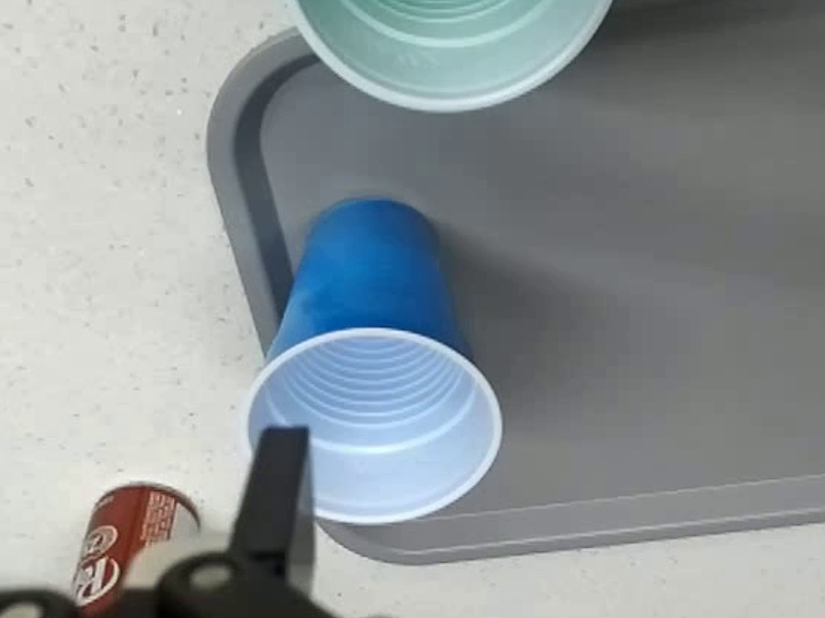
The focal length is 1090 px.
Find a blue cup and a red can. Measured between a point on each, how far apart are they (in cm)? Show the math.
Blue cup: pixel (368, 378), depth ~ 44.9 cm
Red can: pixel (143, 515), depth ~ 54.7 cm
Gap across the image ~ 13.7 cm
Depth gap = 54.7 - 44.9 = 9.8 cm
Total distance = sqrt(gap across the image**2 + depth gap**2) = sqrt(13.7**2 + 9.8**2) = 16.8 cm
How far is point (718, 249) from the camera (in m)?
0.477
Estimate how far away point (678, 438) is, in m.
0.546
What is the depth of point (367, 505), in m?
0.417
